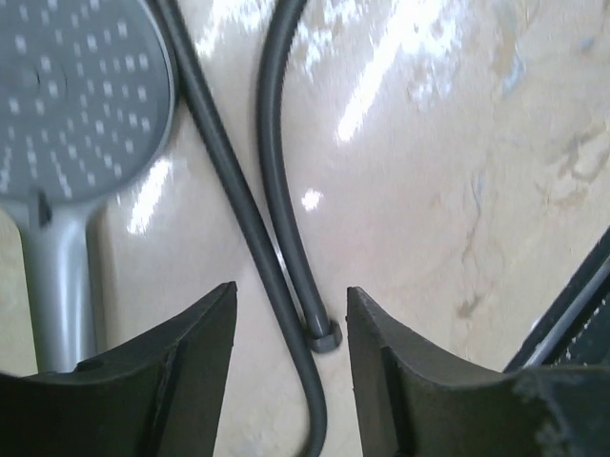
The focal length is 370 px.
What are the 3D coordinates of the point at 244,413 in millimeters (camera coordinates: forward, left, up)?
(273, 49, -135)

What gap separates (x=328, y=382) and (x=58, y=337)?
0.177 m

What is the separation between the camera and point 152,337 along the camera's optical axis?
0.090 metres

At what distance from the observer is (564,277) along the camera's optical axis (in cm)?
28.4

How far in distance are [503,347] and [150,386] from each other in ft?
0.996

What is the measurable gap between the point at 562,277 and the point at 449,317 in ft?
0.314

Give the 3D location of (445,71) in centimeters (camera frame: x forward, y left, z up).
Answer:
(20.8, -7.6, 9.0)

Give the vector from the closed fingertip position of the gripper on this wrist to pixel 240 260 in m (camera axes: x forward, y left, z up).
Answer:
(0.078, 0.035, 0.007)

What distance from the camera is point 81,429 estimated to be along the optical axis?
52mm

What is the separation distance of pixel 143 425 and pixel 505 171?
0.245m

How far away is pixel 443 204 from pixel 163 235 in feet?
0.568

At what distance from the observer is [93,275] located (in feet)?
0.653

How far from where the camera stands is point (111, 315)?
22.4 cm

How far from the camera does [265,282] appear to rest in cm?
22.4

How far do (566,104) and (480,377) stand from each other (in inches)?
9.16

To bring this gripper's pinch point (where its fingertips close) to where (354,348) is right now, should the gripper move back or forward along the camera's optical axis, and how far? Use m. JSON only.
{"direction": "back", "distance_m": 0.028}

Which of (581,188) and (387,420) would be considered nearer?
(387,420)

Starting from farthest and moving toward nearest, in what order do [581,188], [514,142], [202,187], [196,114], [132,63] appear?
[581,188]
[514,142]
[202,187]
[196,114]
[132,63]

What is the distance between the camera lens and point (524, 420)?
33 mm

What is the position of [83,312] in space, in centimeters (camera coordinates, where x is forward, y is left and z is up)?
(19.6, 12.1, -4.3)

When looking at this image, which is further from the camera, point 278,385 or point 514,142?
point 278,385

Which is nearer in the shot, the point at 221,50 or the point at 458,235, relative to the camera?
the point at 221,50

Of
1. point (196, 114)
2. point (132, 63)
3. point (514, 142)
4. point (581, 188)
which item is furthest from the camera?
point (581, 188)

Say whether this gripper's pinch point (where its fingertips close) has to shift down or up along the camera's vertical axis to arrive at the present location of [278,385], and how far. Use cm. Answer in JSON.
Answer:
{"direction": "down", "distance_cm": 8.7}

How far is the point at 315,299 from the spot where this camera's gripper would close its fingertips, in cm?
8.8

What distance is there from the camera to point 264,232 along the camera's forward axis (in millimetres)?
215

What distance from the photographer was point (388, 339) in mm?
90
